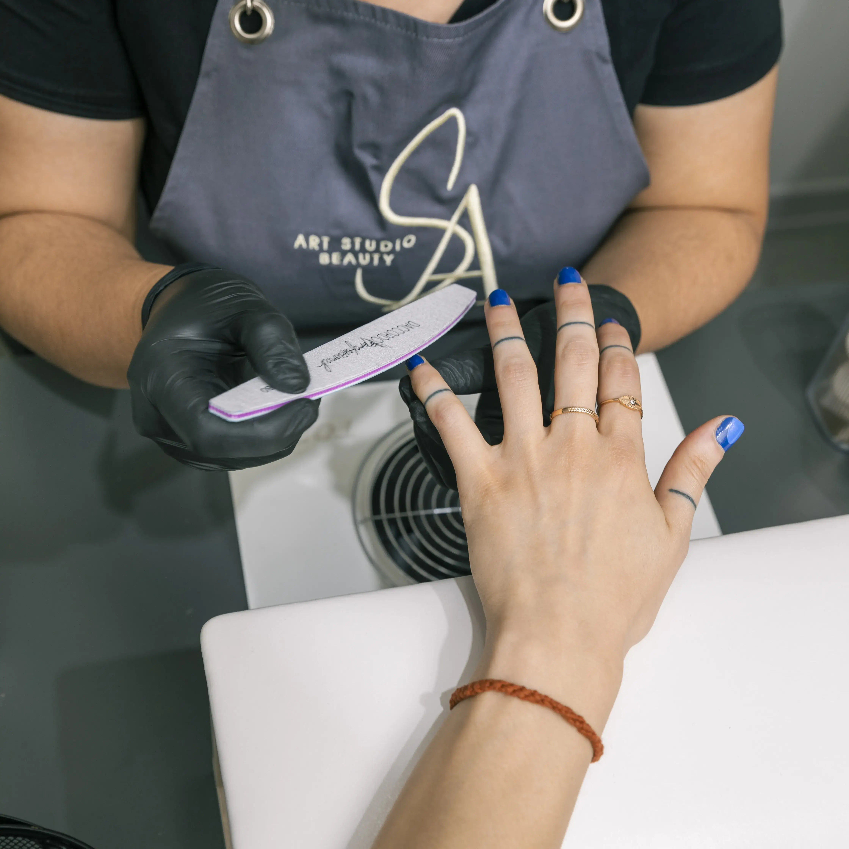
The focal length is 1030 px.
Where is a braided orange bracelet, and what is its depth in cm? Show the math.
Location: (533, 700)
Endpoints: (458, 687), (599, 738)
Size in pixels = sqrt((599 - 458)^2 + (738 - 687)^2) = 150 px
Real size: about 6.0 cm
Distance = focal length * real size / size in pixels = 1030 * 6.0 / 150 = 41.2 cm
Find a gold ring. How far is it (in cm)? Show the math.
Location: (576, 411)
Endpoints: (552, 413), (595, 413)
Size in pixels = 595 - 552 = 43 px
Real size: about 2.1 cm
Distance = focal length * real size / size in pixels = 1030 * 2.1 / 43 = 50.3 cm
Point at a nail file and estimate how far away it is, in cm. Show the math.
Location: (354, 354)
Endpoints: (216, 415), (476, 295)
Size in pixels = sqrt((476 - 216)^2 + (415 - 295)^2) = 286 px
Real size: about 13.8 cm
Distance = focal length * real size / size in pixels = 1030 * 13.8 / 286 = 49.7 cm
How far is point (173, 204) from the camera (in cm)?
59.2
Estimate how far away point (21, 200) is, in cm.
60.4
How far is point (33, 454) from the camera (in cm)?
63.6
